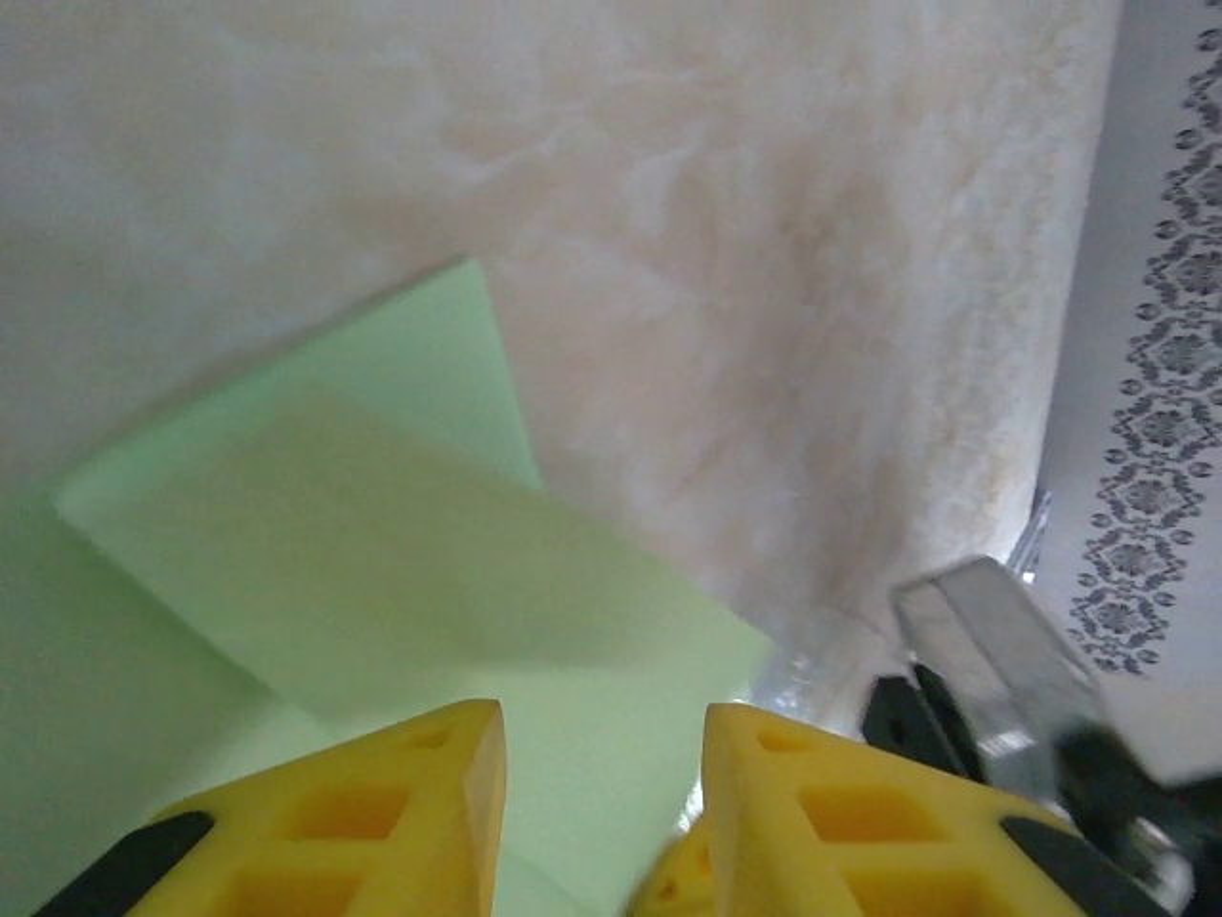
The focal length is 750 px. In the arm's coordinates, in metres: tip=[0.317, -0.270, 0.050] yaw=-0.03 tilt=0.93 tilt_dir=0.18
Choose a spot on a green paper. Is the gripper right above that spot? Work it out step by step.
Green paper: pixel (294, 539)
Spot straight below the gripper: (419, 648)
Error right in the image ≈ -0.019 m
Error up in the image ≈ 0.024 m
Image right, in the arm's axes = (cos(yaw), sin(yaw)) = (cos(-0.03), sin(-0.03)) = (1.000, -0.030)
Image up, in the arm's axes = (-sin(yaw), cos(yaw)) = (0.030, 1.000)
Move = error right · image right + error up · image up = -0.019 · (1.000, -0.030) + 0.024 · (0.030, 1.000) = (-0.018, 0.025) m
New position = tip + move = (0.317, -0.270) + (-0.018, 0.025) = (0.299, -0.245) m
Length of the move = √((-0.018)² + 0.025²) = 0.031 m
Lined up (within 0.02 m)? 0.031 ≥ 0.02, so no
